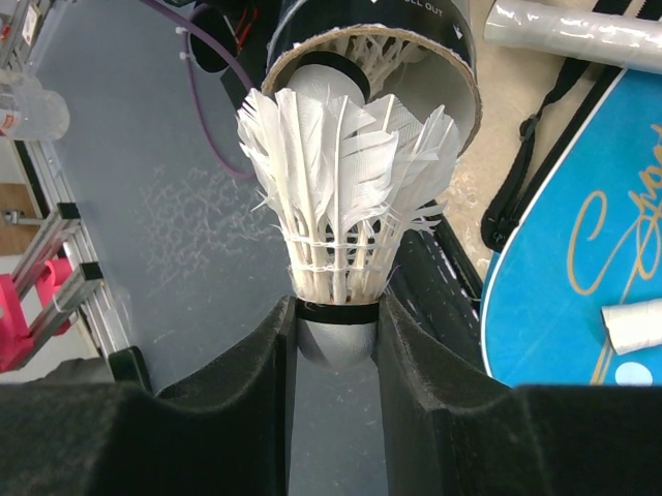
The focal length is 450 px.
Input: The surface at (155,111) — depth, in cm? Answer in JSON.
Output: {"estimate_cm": 57.7}
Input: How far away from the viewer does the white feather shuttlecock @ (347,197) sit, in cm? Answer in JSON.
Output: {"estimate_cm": 11.7}
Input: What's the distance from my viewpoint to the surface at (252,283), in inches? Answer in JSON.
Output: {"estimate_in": 19.8}
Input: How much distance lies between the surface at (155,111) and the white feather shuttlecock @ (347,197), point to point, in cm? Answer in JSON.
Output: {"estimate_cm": 53.7}
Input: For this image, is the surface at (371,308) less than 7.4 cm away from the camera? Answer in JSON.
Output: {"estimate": false}
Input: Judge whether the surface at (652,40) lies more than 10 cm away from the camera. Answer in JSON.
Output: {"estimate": true}
